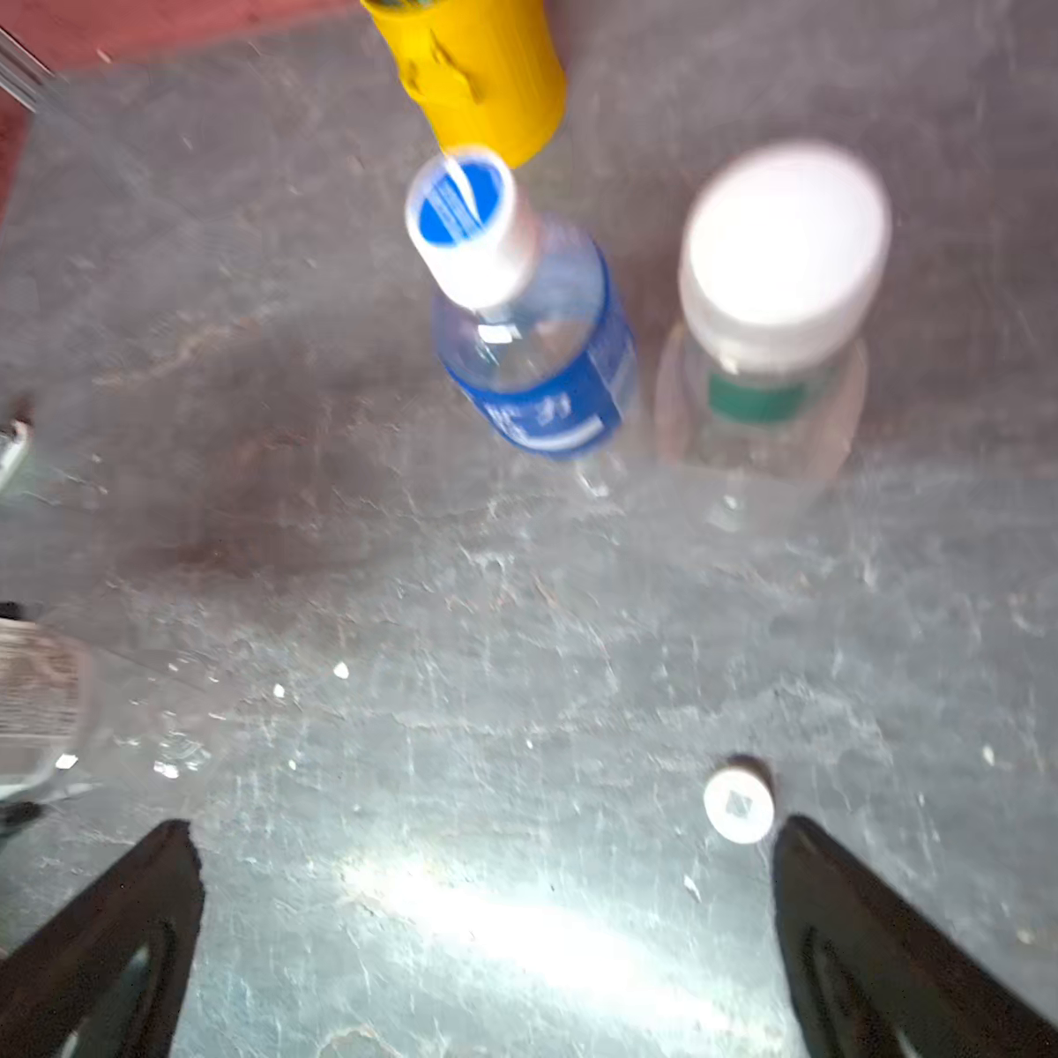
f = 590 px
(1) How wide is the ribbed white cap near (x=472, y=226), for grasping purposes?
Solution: Looks like 1.1 inches.
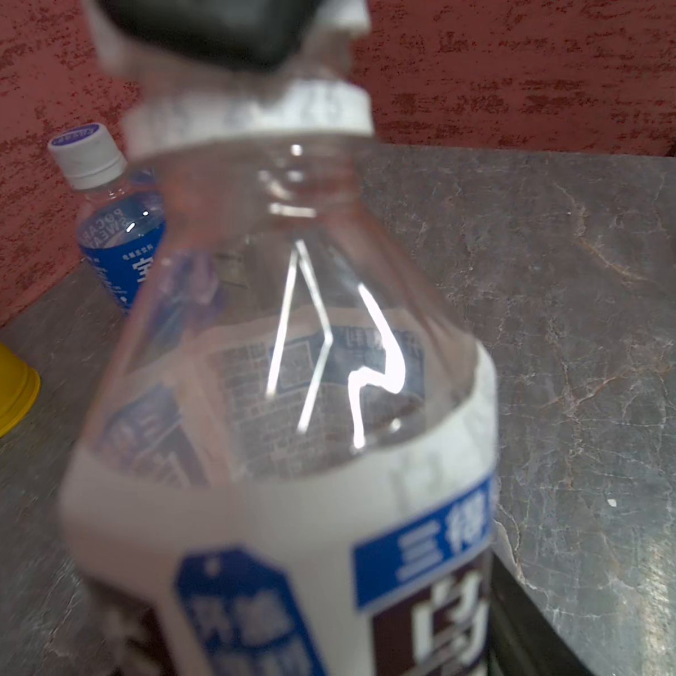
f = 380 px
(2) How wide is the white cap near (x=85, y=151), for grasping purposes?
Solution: Looks like 1.2 inches.
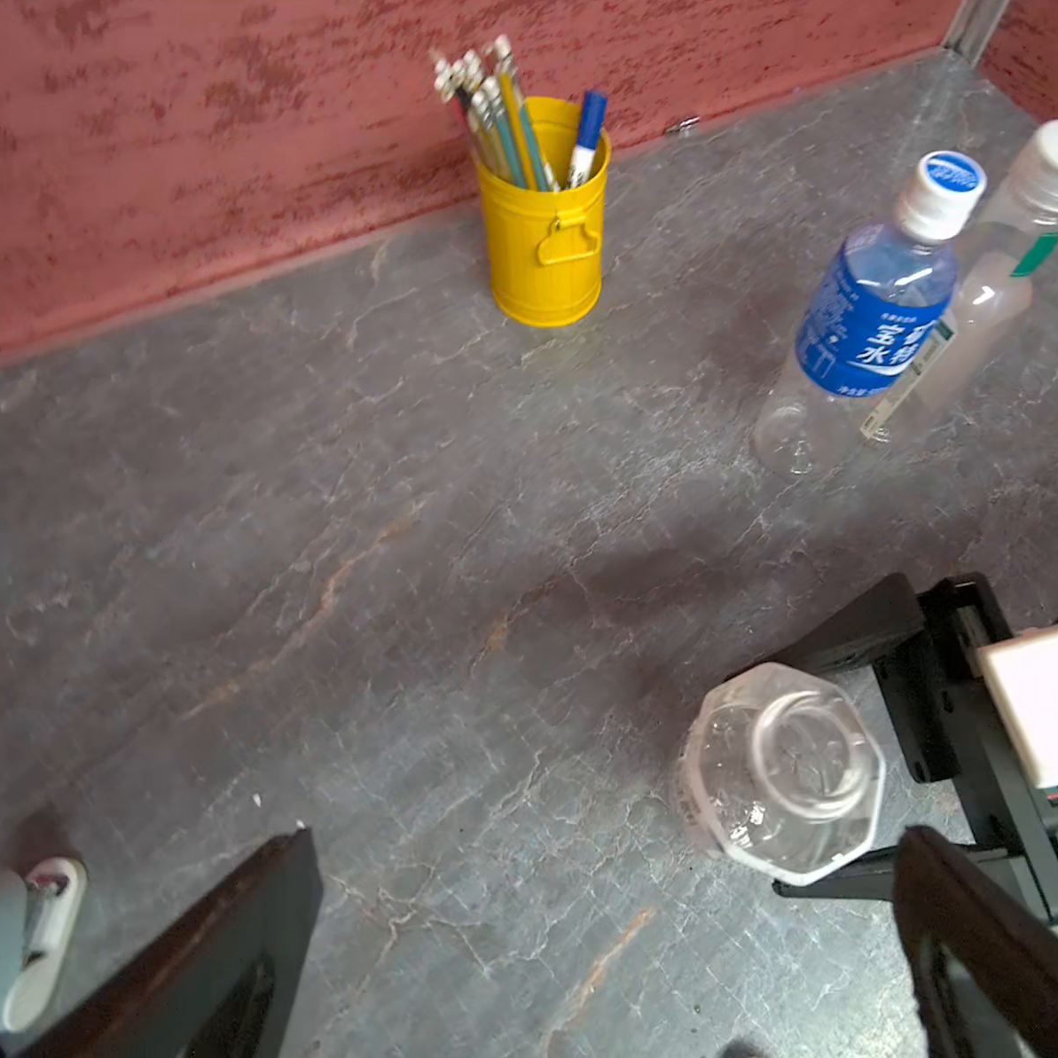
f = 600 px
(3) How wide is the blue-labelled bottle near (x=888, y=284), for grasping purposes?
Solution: Looks like 2.3 inches.
